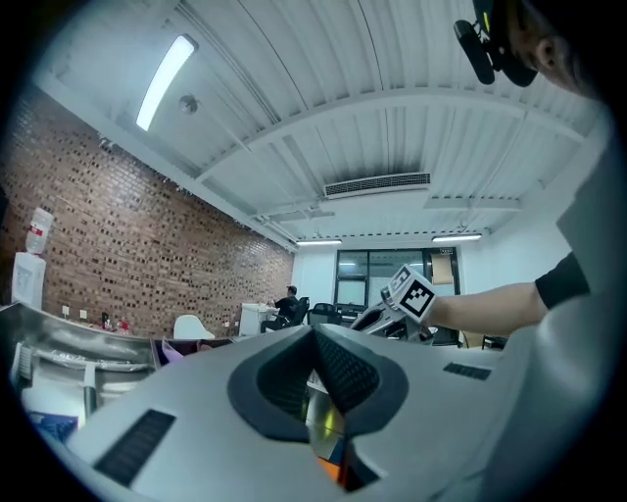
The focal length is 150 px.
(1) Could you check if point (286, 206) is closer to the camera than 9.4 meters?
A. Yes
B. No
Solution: A
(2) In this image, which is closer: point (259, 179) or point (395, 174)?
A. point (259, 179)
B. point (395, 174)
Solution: B
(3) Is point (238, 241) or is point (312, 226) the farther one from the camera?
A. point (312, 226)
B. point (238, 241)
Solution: A
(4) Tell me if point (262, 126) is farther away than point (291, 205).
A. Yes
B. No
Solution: B
